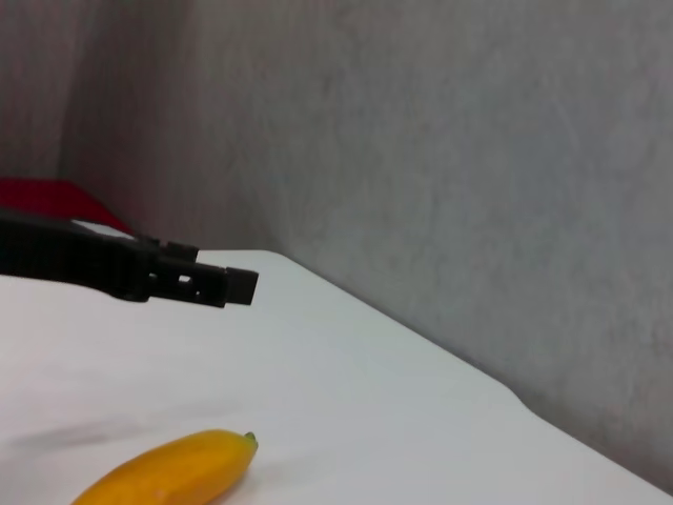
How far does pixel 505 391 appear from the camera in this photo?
2.126 feet

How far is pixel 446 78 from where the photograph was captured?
0.719 meters

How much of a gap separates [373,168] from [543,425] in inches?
14.53

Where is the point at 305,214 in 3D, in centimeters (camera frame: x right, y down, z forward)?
(-5.4, -5.7, 90.5)

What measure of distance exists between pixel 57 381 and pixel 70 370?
0.064 ft

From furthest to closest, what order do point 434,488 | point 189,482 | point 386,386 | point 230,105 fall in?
point 230,105, point 386,386, point 434,488, point 189,482

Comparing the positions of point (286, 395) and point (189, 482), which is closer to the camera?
point (189, 482)

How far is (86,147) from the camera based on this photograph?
56.75 inches

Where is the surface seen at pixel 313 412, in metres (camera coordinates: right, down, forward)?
(-0.024, 0.128, 0.512)

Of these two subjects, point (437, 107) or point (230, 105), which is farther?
point (230, 105)

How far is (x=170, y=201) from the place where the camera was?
1.177 m

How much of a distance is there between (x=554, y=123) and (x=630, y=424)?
29.1 cm

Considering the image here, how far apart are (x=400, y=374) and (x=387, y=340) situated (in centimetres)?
8.2

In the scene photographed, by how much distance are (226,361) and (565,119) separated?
39.2cm

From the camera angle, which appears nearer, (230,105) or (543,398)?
(543,398)

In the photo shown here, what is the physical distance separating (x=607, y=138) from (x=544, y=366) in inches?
9.06

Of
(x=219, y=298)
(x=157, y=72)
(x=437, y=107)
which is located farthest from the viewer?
(x=157, y=72)

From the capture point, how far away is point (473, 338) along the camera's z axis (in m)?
0.705

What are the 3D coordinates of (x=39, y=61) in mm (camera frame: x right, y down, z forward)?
(-671, -425, 1421)

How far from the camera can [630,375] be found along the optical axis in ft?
1.916

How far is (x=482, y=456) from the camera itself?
0.519 metres

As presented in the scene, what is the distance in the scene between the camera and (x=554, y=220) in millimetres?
630

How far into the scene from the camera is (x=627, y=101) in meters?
0.576
